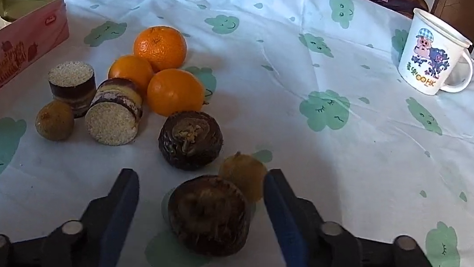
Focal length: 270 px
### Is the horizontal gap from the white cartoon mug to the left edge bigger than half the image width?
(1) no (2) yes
2

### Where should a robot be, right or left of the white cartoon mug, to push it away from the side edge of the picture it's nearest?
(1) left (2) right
2

